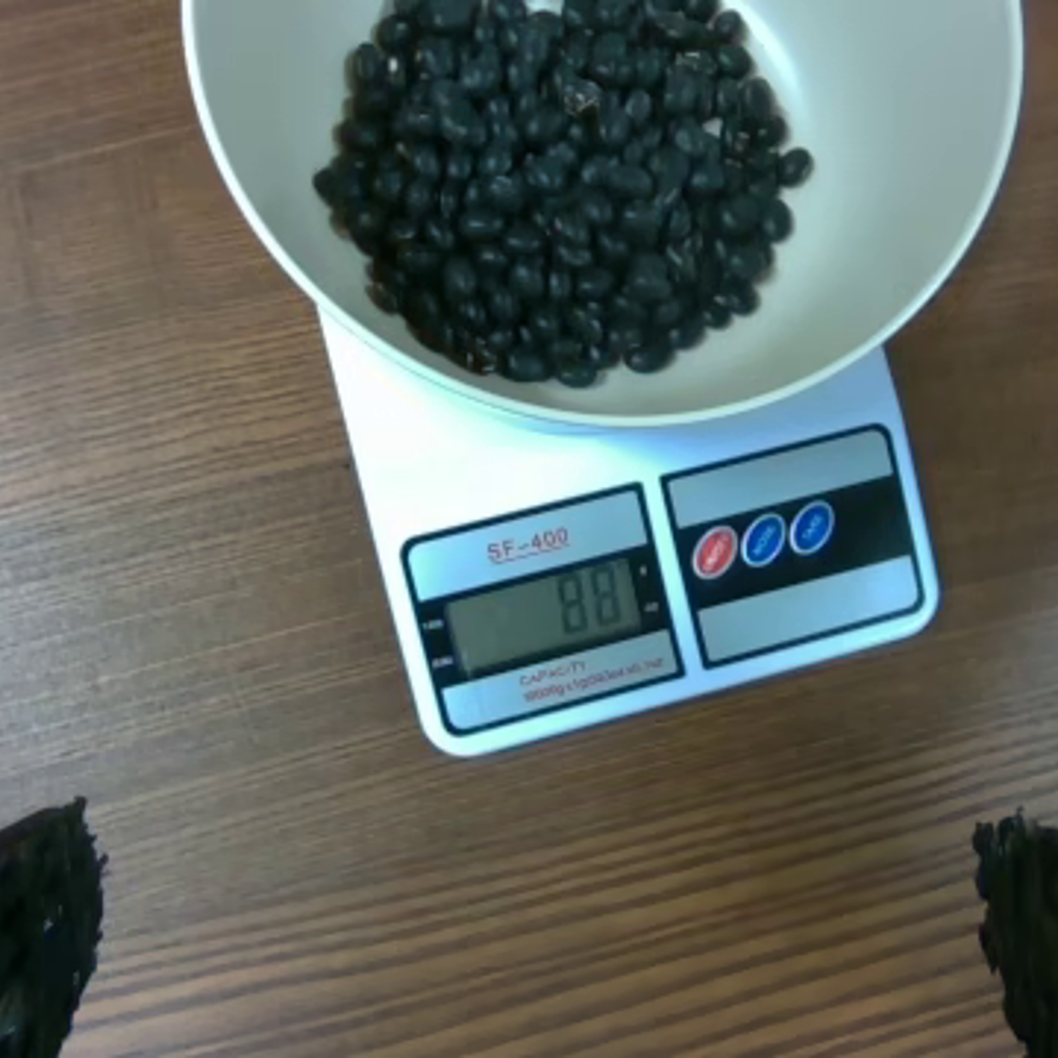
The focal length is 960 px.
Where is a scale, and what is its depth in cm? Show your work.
Position in the image: (630, 568)
Edge pixels: (378, 542), (900, 415)
Size in the image = √((900 − 378)² + (542 − 415)²) = 537 px
True size ≈ 15.0 cm
Depth = focal length × true size ÷ size in the image = 960 × 15.0 ÷ 537 = 26.8 cm
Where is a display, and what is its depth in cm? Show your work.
Position in the image: (565, 612)
Edge pixels: (453, 641), (635, 593)
Size in the image = √((635 − 453)² + (641 − 593)²) = 188 px
True size ≈ 5.1 cm
Depth = focal length × true size ÷ size in the image = 960 × 5.1 ÷ 188 = 26.0 cm
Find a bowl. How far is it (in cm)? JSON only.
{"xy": [897, 72], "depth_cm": 22.7}
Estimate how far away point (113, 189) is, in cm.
27.8
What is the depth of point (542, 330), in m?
0.232
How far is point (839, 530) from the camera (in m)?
0.270
